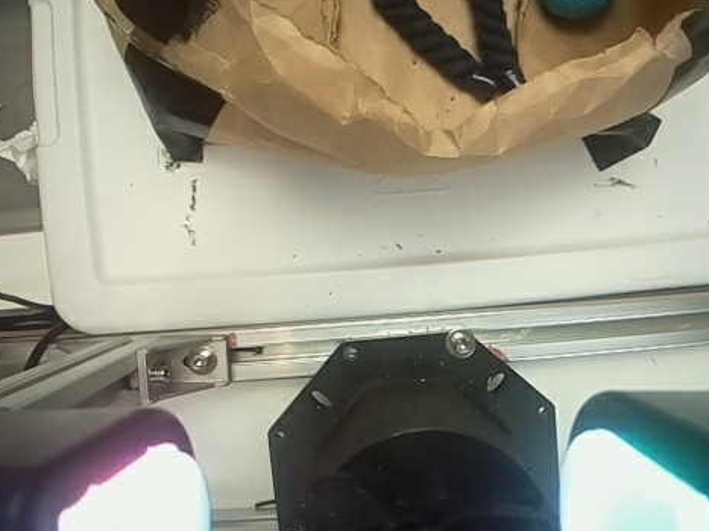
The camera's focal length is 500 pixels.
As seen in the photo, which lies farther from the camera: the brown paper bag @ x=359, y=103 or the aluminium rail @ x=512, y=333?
The aluminium rail
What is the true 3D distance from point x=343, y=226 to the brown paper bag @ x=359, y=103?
128 mm
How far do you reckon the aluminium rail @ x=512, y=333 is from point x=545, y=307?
24 mm
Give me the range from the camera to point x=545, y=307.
274 mm
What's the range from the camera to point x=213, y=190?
280 mm
